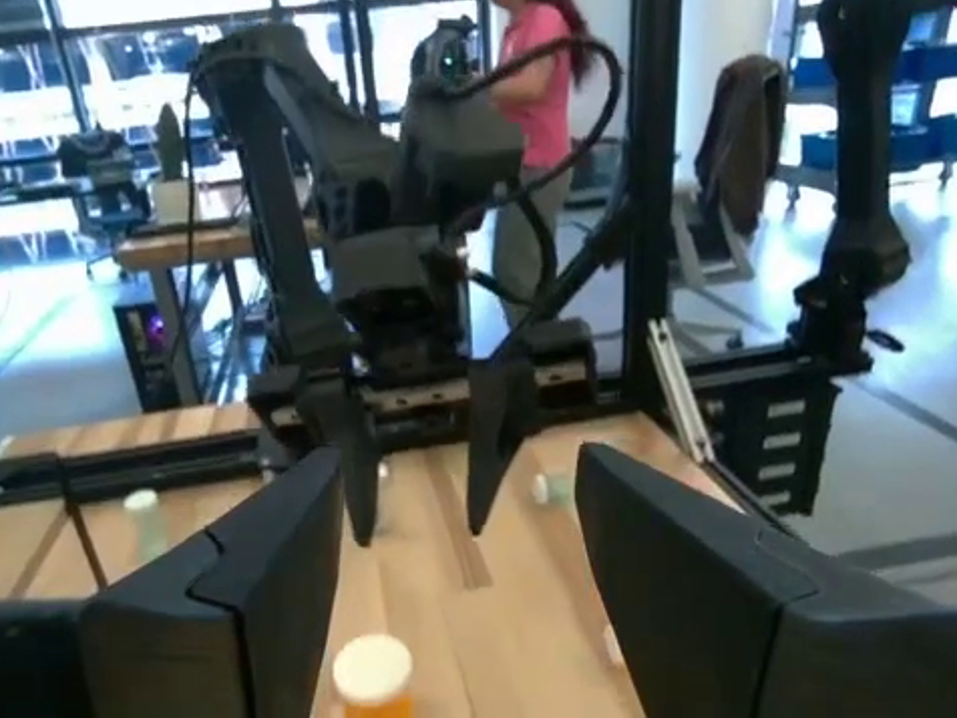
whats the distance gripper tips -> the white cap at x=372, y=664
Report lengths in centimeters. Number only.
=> 30.8
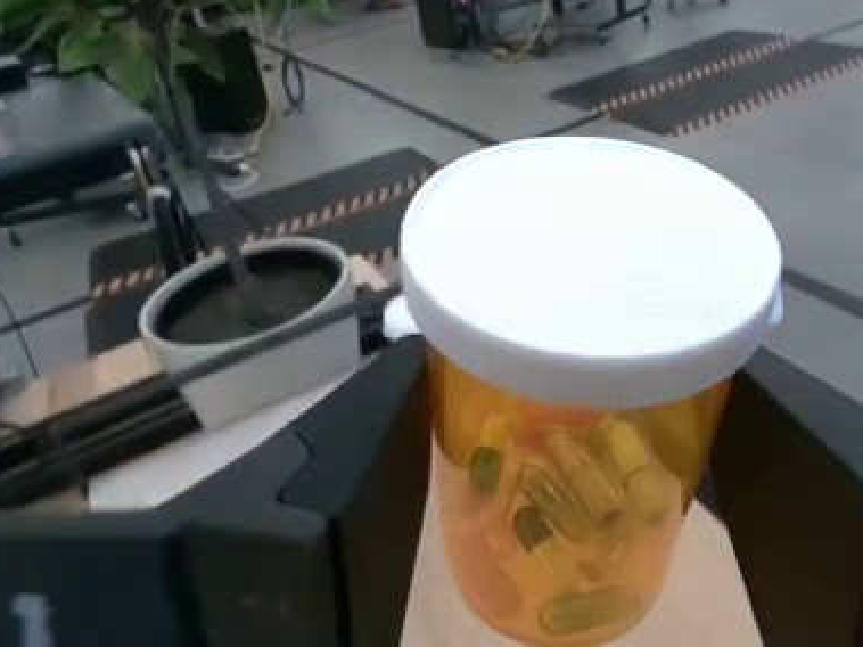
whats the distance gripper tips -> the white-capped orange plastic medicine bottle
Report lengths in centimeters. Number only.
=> 3.0
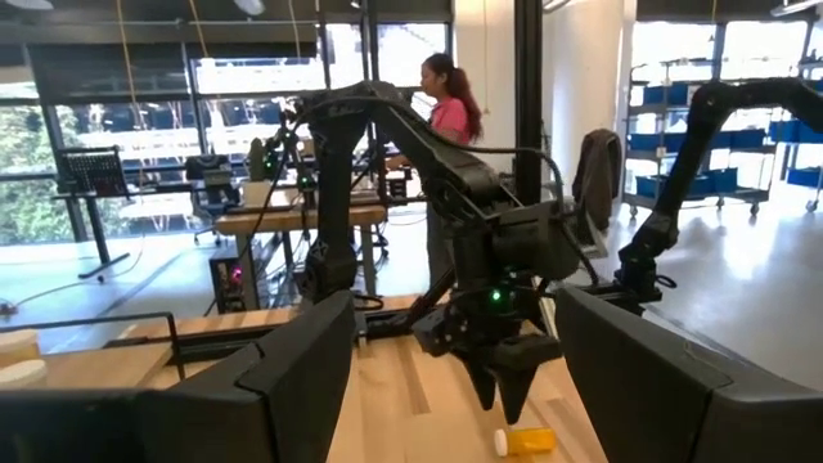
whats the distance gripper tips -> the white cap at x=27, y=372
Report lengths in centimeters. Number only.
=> 32.7
